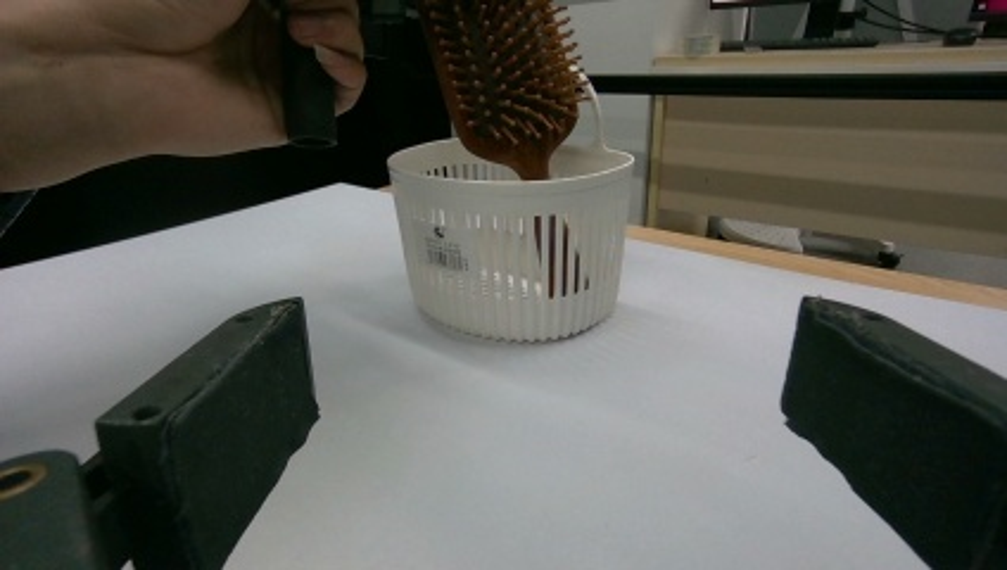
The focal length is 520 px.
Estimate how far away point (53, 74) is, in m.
0.19
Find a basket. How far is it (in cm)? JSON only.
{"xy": [511, 243], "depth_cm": 28.3}
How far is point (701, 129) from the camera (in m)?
1.38
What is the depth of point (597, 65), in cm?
145.6
